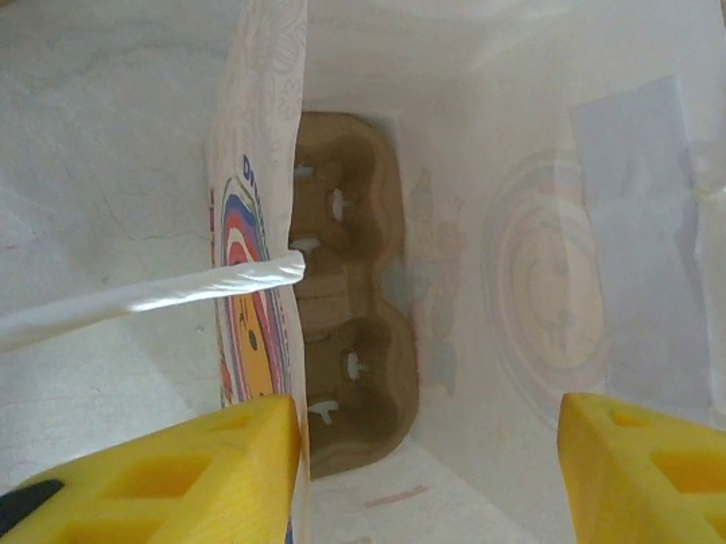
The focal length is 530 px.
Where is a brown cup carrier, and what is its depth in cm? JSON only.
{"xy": [350, 302], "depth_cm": 33.3}
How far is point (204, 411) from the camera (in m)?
0.327
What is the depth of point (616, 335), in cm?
18.2
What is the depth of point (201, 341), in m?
0.328
